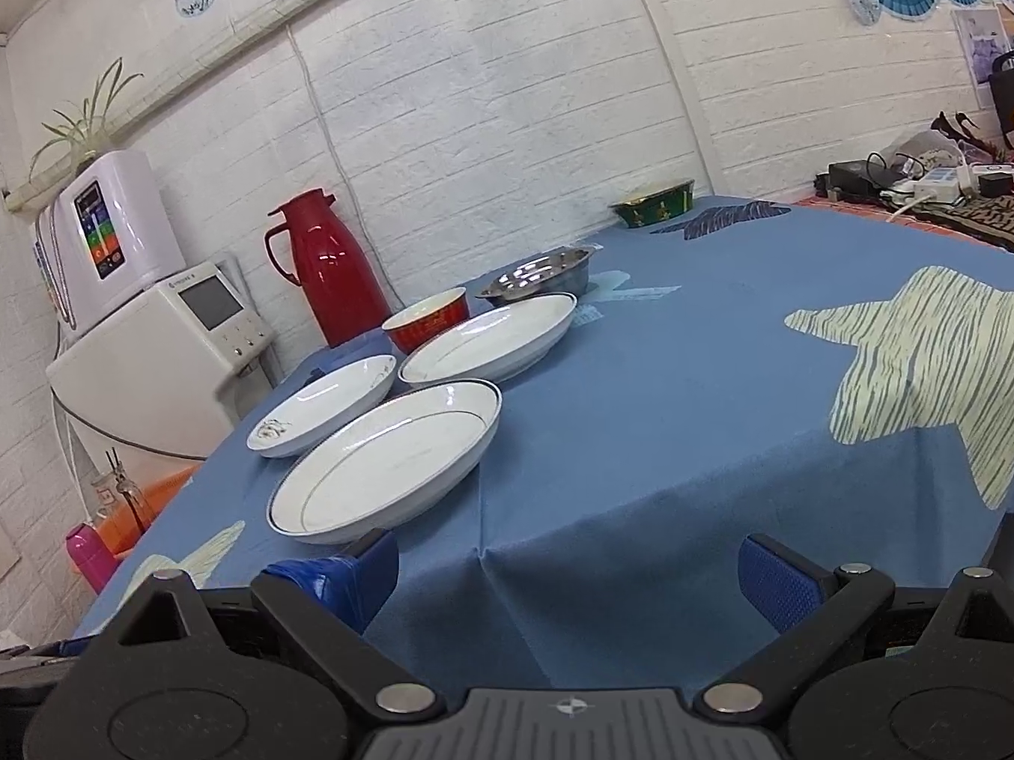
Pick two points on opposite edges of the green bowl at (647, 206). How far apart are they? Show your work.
Actual size ≈ 13.6 cm
Opposite edges: (617, 214), (692, 195)
Size in pixels = √((692 - 617)² + (214 - 195)²) = 77 px
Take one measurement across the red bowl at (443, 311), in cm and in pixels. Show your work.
Actual size ≈ 9.5 cm
Opposite edges: (391, 340), (465, 296)
Size in pixels = √((465 - 391)² + (340 - 296)²) = 86 px
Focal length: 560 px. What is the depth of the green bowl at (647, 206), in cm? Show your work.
Distance from the camera = focal length · actual size / size in pixels = 560 · 13.6 / 77 = 98.9 cm
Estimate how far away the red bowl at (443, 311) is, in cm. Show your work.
Distance from the camera = focal length · actual size / size in pixels = 560 · 9.5 / 86 = 61.9 cm
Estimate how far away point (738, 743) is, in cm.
4.8
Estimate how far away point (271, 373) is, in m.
1.081
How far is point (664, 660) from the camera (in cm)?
28.3
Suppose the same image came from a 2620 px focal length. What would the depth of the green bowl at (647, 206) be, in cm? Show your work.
Distance from the camera = focal length · actual size / size in pixels = 2620 · 13.6 / 77 = 462.8 cm
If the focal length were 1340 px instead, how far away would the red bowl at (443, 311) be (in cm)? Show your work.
Distance from the camera = focal length · actual size / size in pixels = 1340 · 9.5 / 86 = 148.0 cm
